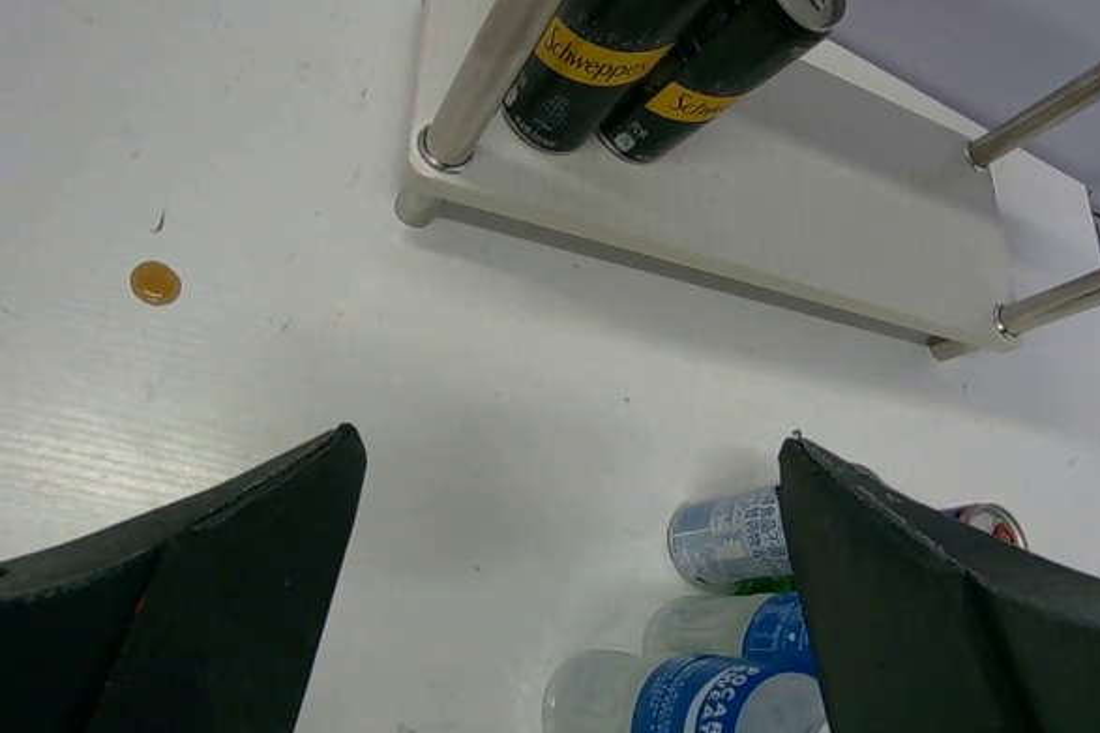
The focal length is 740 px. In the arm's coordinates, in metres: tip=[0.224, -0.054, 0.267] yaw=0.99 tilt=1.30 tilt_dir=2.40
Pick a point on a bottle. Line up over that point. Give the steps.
Bottle: at (698, 732)
Going straight down, the gripper lands at: (337, 565)
Error right in the image ≈ 0.114 m
Error up in the image ≈ -0.066 m
Image right, in the arm's axes = (cos(yaw), sin(yaw)) = (cos(0.99), sin(0.99)) = (0.549, 0.836)
Image up, in the arm's axes = (-sin(yaw), cos(yaw)) = (-0.836, 0.549)
Move = error right × image right + error up × image up = 0.114 × (0.549, 0.836) + (-0.066) × (-0.836, 0.549) = (0.118, 0.059) m
New position = tip + move = (0.224, -0.054) + (0.118, 0.059) = (0.342, 0.005) m
Distance to move = √(0.118² + 0.059²) = 0.132 m
Lined up before the move (within 0.02 m)? 0.132 ≥ 0.02, so no
